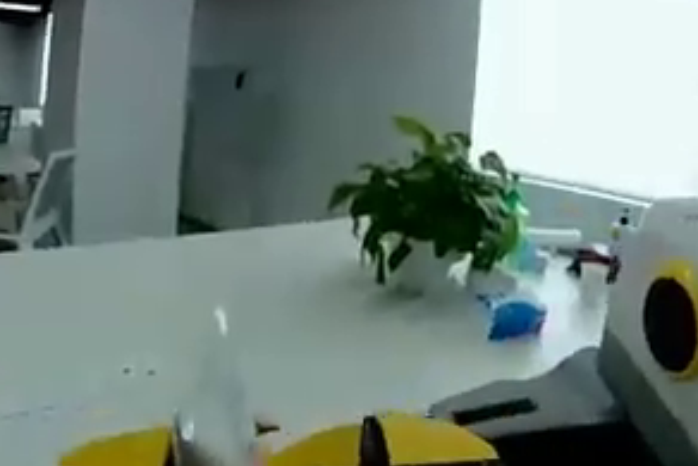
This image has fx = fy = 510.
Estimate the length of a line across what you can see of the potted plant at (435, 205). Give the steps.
Physical span ≈ 30.9 cm
Opposite edges: (375, 274), (474, 161)
Span in pixels = √((474 − 375)² + (274 − 161)²) = 150 px
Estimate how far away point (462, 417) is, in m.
0.14
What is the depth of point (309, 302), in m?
0.94
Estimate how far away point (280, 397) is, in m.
0.61
